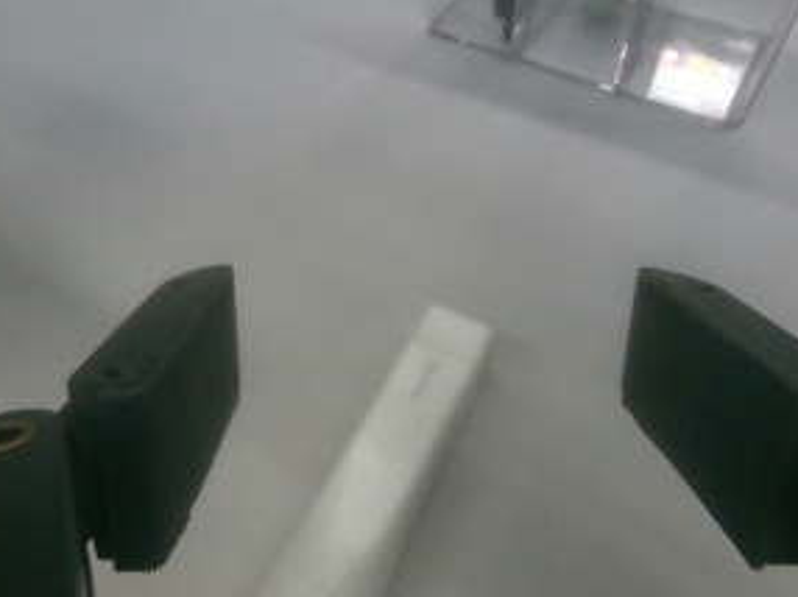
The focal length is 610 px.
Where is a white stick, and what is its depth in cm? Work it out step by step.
Pixel: (389, 464)
Edges: (346, 446), (425, 493)
Span in pixels = sqrt((425 - 346)^2 + (493 - 446)^2) = 92 px
Real span: about 2.0 cm
Distance = focal length * real span / span in pixels = 610 * 2.0 / 92 = 13.3 cm
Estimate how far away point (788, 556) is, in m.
0.069
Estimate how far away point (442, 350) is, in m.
0.148
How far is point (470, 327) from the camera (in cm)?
15.2
